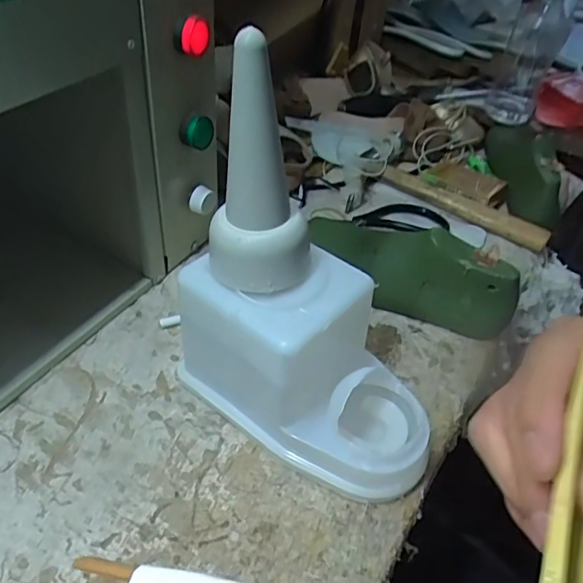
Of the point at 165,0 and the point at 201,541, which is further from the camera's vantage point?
the point at 165,0

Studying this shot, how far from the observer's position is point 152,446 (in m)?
0.41

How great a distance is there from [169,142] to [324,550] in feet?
1.11

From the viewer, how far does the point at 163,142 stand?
1.502 ft

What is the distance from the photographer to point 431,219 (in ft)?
2.05

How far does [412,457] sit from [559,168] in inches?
15.30

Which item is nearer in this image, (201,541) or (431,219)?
(201,541)

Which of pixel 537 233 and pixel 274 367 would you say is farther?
pixel 537 233

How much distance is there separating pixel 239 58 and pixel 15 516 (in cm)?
32.9

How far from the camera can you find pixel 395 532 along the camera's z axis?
14.76 inches

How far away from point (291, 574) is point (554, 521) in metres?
0.23

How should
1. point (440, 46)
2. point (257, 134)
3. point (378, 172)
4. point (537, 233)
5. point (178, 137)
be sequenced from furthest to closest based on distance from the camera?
1. point (440, 46)
2. point (378, 172)
3. point (537, 233)
4. point (178, 137)
5. point (257, 134)

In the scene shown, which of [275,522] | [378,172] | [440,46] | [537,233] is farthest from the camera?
[440,46]

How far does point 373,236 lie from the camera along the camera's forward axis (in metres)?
0.54

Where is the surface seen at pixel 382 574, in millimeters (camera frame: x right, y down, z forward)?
(60, 184, 356)

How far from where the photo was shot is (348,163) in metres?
0.67

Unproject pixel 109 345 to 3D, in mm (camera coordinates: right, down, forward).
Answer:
(-158, 47, 477)

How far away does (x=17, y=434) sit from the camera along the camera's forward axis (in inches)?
16.16

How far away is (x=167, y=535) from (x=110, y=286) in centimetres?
24.5

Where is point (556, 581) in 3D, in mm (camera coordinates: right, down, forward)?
(75, 82, 155)

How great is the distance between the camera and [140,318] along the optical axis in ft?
1.64

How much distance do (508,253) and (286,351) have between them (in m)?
0.35

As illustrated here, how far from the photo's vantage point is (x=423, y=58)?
875 mm
